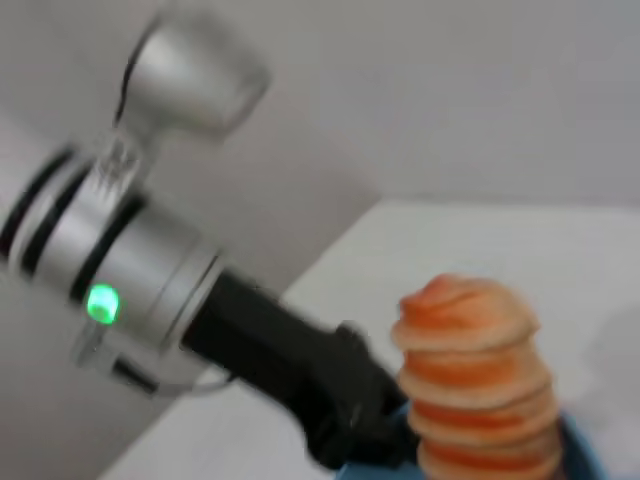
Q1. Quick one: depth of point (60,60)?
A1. Maybe 101.8 cm.

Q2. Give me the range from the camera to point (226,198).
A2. Around 104.5 cm.

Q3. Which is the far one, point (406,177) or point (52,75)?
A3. My answer is point (52,75).

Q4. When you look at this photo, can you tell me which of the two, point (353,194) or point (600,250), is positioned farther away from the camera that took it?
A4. The farther one is point (353,194).

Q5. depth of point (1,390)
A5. Its depth is about 99.0 cm.

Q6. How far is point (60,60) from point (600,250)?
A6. The distance is about 89.8 cm.

